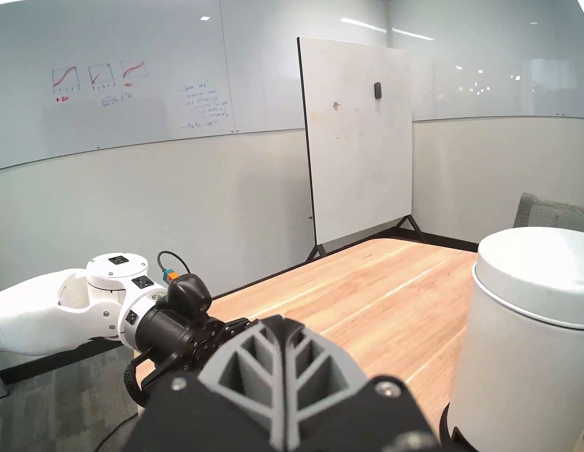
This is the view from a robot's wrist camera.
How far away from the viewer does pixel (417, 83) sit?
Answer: 2.707 meters.
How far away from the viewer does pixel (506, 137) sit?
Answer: 2.218 meters.
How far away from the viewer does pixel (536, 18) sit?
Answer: 1.763 meters.
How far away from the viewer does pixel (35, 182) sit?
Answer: 1.409 meters.
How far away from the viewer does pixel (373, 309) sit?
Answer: 0.672 meters.
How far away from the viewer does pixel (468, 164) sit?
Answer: 2.516 meters.
